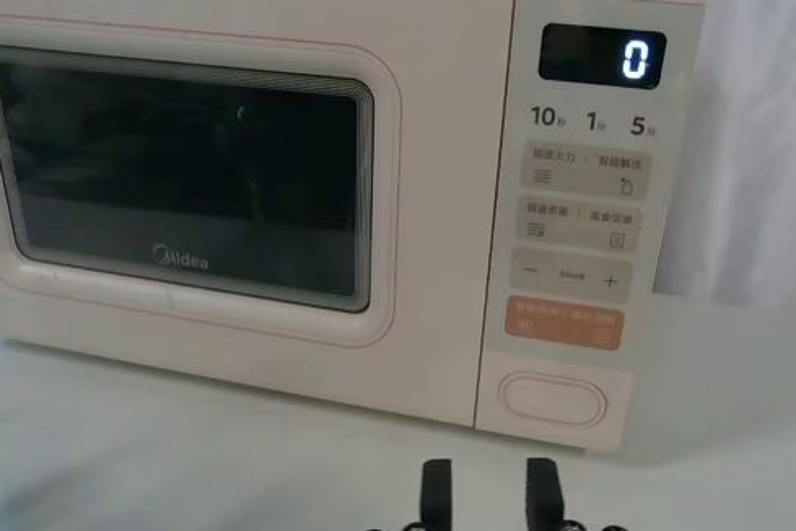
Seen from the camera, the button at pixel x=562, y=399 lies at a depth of 34.2 centimetres.
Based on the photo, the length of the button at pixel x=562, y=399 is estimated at 5.8 centimetres.
